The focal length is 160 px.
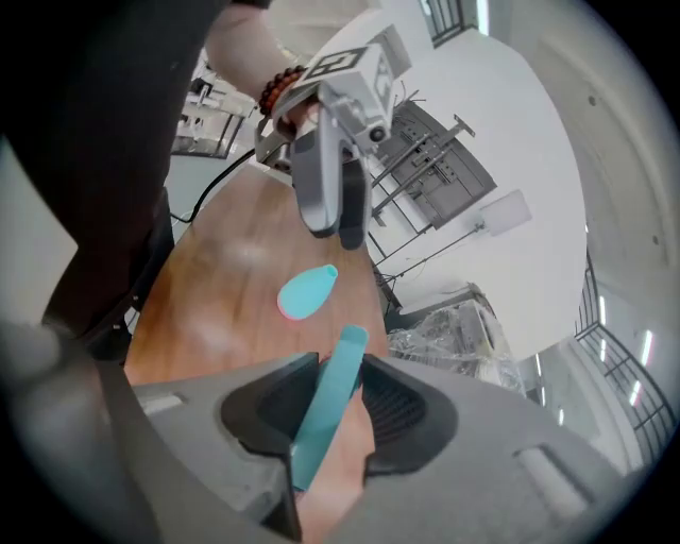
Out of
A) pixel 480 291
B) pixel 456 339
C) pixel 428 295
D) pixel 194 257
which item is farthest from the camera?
pixel 428 295

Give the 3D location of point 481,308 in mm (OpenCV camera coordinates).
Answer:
(622, 162, 572)

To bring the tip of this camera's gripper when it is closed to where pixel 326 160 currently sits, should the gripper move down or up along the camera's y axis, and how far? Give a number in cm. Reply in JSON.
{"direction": "up", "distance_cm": 11.8}

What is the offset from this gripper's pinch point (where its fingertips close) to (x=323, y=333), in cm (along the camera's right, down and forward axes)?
(-3.4, 8.4, 24.1)

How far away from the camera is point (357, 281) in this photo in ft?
1.737

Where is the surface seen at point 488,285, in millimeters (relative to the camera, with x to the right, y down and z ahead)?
(1382, 124, 1206)

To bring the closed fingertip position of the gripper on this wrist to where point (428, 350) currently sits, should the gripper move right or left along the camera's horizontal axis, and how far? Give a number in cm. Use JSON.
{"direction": "right", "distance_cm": 28.0}

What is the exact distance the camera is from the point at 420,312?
4.289 feet

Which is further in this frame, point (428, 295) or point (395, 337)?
point (428, 295)

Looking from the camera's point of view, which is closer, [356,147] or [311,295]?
[356,147]

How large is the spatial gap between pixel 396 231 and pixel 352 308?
1311 mm

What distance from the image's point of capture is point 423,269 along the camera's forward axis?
151.1 centimetres

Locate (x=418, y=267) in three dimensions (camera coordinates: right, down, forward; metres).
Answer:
(0.772, -0.050, 1.538)

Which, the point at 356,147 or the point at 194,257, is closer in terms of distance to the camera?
the point at 356,147

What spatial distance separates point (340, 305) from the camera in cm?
42.3

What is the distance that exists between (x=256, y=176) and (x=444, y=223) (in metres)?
1.388

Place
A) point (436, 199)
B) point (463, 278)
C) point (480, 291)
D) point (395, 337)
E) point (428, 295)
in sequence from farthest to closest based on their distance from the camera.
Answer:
point (428, 295) > point (463, 278) > point (436, 199) > point (480, 291) > point (395, 337)

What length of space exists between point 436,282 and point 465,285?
0.291 m

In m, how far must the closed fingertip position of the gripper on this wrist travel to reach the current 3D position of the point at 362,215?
0.126

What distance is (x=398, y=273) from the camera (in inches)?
65.41

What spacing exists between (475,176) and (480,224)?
39.6 cm

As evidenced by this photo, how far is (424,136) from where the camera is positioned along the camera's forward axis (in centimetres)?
96.8

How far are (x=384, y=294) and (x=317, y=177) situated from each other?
6.098ft

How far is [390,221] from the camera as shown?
60.49 inches

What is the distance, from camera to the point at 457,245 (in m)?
1.272

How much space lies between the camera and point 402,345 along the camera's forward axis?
0.586m

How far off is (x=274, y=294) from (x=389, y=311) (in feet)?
5.305
